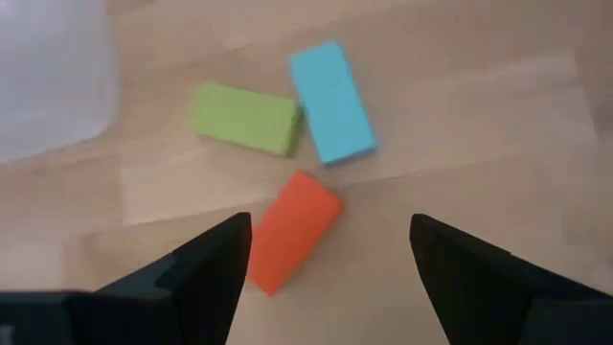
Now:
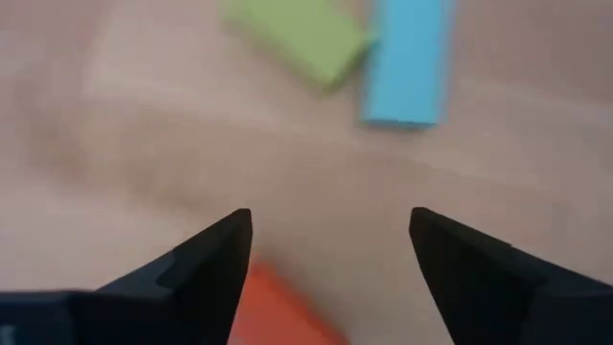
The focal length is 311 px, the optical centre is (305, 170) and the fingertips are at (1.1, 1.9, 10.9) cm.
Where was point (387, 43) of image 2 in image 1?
[309, 101]
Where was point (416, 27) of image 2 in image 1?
[324, 78]
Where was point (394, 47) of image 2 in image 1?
[315, 101]
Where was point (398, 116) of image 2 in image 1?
[346, 150]
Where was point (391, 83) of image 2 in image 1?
[326, 129]
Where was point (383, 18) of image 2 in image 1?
[298, 84]
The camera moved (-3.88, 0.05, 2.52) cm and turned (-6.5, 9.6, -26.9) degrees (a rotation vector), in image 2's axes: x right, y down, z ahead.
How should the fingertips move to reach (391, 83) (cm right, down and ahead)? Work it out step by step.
Match in image 1: (326, 129)
Lens distortion: small
Corrected for the turn = (326, 129) rotated by (6.5, -9.6, 26.9) degrees = (300, 96)
Parallax in x = 300 - 391 = -91 px
Pixels from centre = 300 - 305 = -5 px
Depth = (focal length · move right - pixels from centre · move ahead) / parallax = (311 · (-3.88) - (-5) · 2.52) / (-91) = (-1206.68 - (-12.6)) / (-91) = -1194.08 / (-91) = 13.1 cm
Right of the camera = (x - centre x) · depth / focal length = (391 - 305) · 13.1 / 311 = 3.6 cm
Down from the camera = (y - centre y) · depth / focal length = (83 - 170) · 13.1 / 311 = -3.7 cm
From the fingertips = (right, down, depth) - fingertips = (3.6, -3.7, 13.1) - (1.1, 1.9, 10.9) = (2.5, -5.6, 2.2) cm
Would closing now pinch that exact spot? no
